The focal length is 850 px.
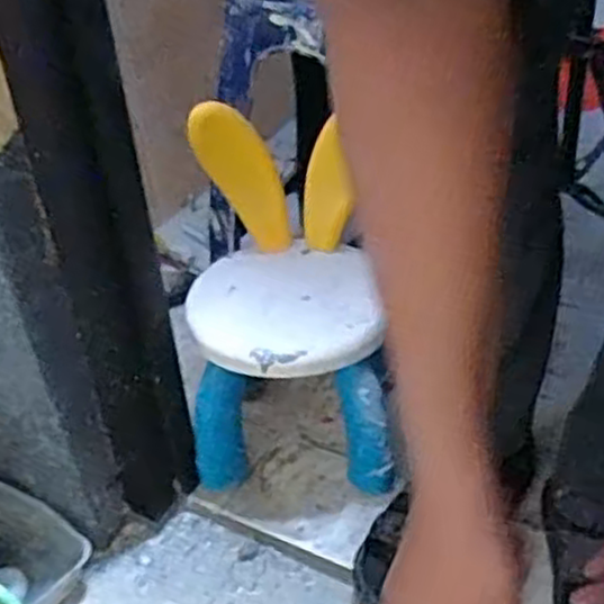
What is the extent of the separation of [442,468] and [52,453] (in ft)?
1.83

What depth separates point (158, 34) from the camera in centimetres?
138.5

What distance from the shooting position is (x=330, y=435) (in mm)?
1034

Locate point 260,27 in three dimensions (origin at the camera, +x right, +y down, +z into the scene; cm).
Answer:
(-4.7, -31.2, 97.2)

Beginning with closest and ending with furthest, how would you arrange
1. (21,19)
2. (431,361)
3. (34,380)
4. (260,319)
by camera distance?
1. (431,361)
2. (21,19)
3. (34,380)
4. (260,319)

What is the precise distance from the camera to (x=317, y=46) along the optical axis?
950 millimetres

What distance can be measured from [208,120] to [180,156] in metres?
0.58

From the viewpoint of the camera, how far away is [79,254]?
0.76 meters

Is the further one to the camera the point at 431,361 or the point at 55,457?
the point at 55,457

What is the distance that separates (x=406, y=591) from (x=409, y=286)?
16.7 cm

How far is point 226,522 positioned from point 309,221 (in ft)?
1.16

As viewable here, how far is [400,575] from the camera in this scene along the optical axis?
47.2 centimetres

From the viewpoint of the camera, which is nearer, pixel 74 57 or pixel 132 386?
pixel 74 57

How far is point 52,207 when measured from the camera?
0.73 metres

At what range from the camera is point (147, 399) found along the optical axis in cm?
88.2

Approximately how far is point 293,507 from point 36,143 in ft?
1.60

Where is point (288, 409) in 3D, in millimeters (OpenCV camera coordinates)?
(-18, 142, 1114)

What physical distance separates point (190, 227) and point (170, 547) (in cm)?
66.9

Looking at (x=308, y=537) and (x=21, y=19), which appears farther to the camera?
(x=308, y=537)

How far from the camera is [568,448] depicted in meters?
0.81

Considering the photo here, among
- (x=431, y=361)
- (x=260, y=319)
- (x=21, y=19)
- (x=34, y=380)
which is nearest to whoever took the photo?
(x=431, y=361)

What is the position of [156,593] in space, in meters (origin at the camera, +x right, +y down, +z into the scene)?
(-0.155, 0.312, 0.901)

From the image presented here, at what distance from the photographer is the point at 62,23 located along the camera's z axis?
666mm
